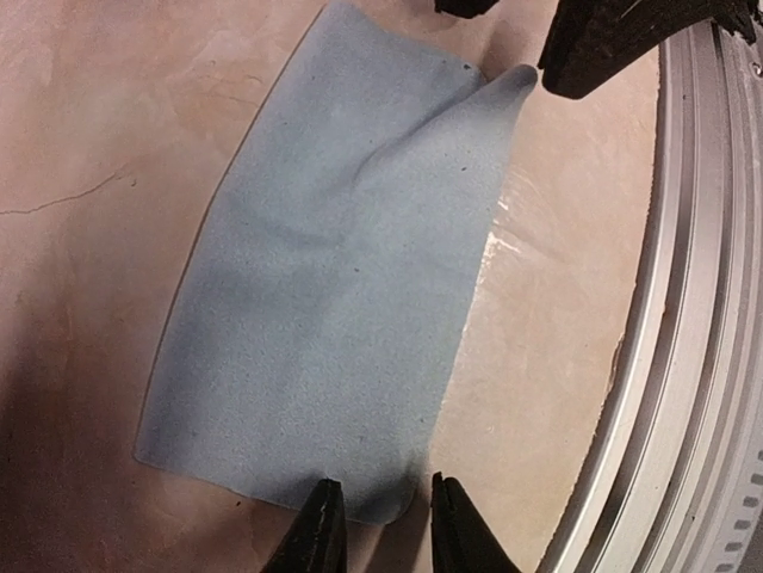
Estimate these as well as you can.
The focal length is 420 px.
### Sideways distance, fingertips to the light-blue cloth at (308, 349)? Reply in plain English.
Roughly 19 mm left for the light-blue cloth.

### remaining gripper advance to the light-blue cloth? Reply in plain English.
That'd be 22 mm.

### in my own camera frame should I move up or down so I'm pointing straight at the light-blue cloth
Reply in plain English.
Up.

